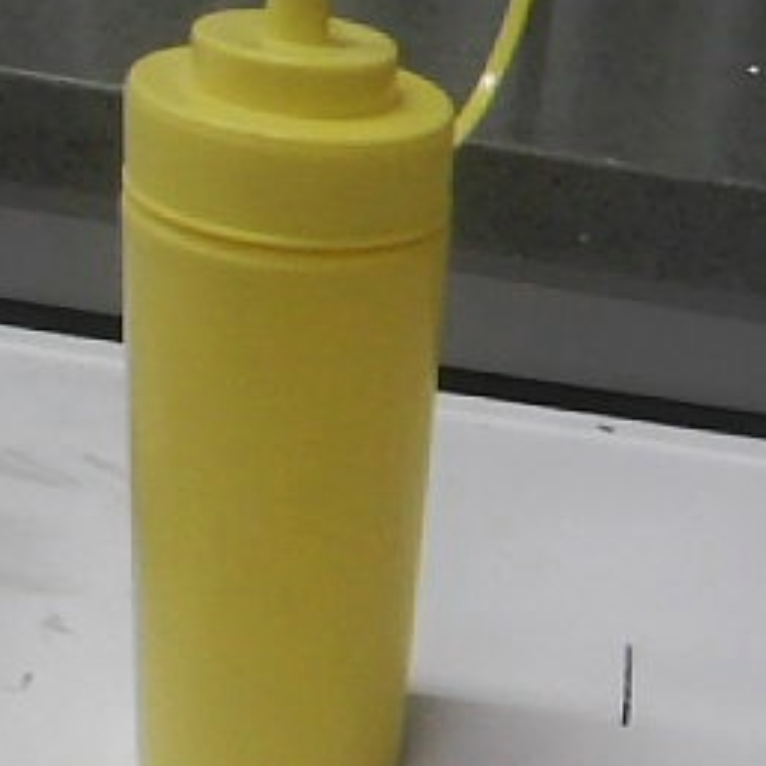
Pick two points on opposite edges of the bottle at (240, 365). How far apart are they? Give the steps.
True size ≈ 5.9 cm
Opposite edges: (129, 365), (436, 365)
Size in pixels = 436 - 129 = 307 px
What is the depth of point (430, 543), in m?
0.457
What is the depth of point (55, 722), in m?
0.360
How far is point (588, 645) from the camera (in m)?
0.420
